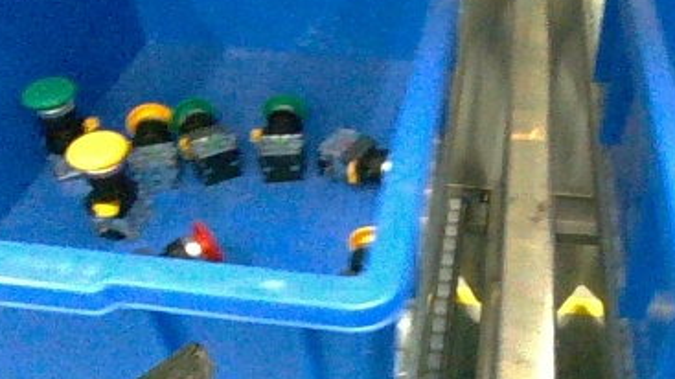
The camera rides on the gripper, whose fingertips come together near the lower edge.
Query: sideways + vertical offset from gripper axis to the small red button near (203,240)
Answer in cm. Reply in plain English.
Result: To center the small red button near (203,240) on the tool axis, the gripper moves 17.4cm to the left and 20.1cm down.
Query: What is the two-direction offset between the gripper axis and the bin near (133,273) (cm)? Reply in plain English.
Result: To center the bin near (133,273) on the tool axis, the gripper moves 13.3cm to the left and 9.9cm down.
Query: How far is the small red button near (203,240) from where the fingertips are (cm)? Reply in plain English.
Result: Measured at the fingertips, my distance to the small red button near (203,240) is 44.6cm.
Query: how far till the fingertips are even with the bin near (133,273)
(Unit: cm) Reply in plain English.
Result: Only counting the approach direction, the bin near (133,273) is forward of the fingertip plane by 16.9cm.
